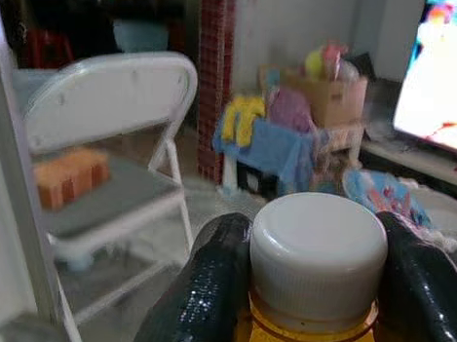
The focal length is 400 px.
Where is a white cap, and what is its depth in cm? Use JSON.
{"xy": [320, 247], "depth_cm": 7.5}
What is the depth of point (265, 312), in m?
0.081
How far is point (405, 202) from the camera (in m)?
1.478
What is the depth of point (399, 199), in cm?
147.5
